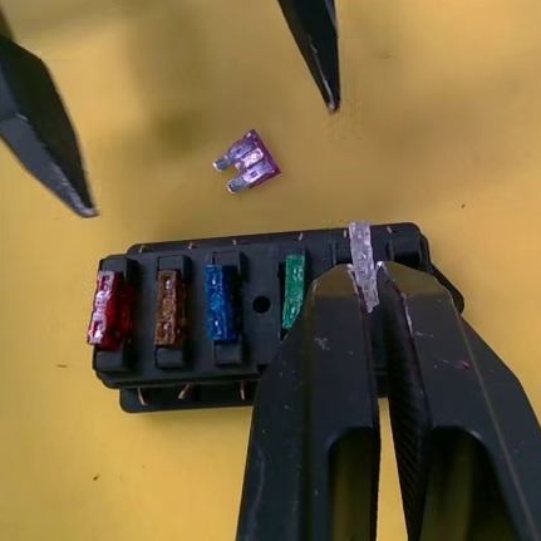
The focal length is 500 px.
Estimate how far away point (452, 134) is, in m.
0.173
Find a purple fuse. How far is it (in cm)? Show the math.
Location: (249, 155)
Edge pixels: (232, 144), (257, 184)
Apparent size = sqrt((257 - 232)**2 + (184 - 144)**2) = 47 px
Physical size ~ 1.7 cm
Distance from the camera = focal length * physical size / apparent size = 500 * 1.7 / 47 = 18.1 cm
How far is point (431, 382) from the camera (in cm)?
6.4
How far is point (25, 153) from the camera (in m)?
0.120
